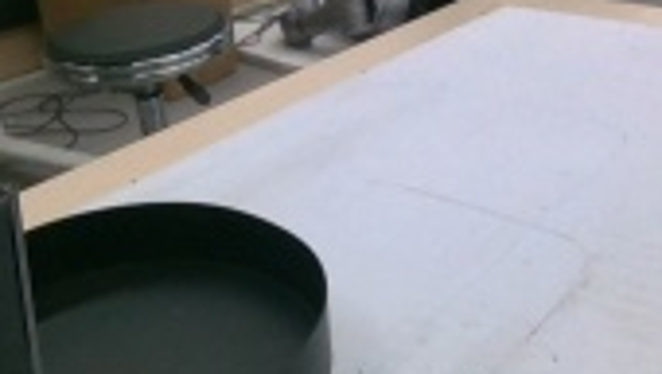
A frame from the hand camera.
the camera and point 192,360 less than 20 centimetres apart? Nope.
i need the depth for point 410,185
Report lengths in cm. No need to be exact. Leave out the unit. 44
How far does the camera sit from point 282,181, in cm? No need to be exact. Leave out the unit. 45
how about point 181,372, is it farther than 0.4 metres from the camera Nope.
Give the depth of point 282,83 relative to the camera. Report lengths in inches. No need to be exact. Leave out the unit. 25
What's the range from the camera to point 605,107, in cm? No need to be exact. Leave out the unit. 51
